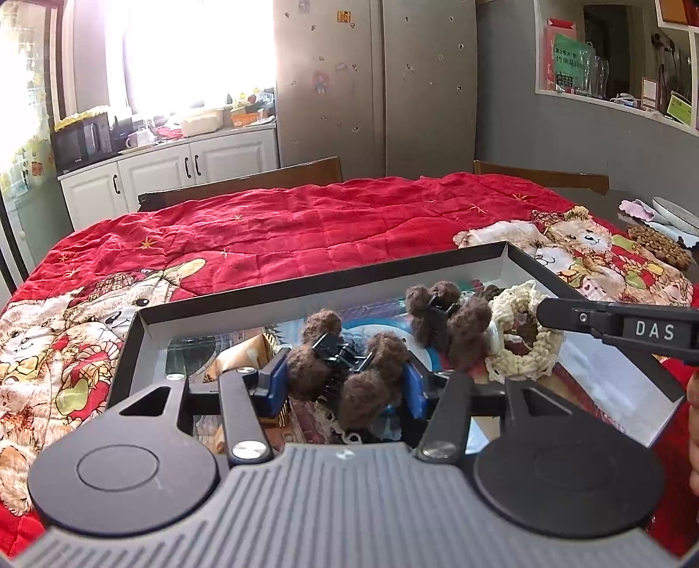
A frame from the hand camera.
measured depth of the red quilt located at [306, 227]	40.1 centimetres
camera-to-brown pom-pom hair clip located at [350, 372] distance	13.1 centimetres
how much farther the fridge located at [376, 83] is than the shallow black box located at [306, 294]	94.1 centimetres
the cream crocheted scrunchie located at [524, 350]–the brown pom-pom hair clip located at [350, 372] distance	13.5 centimetres
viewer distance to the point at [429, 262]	26.3 centimetres
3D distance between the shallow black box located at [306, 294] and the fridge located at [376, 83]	125.8 centimetres
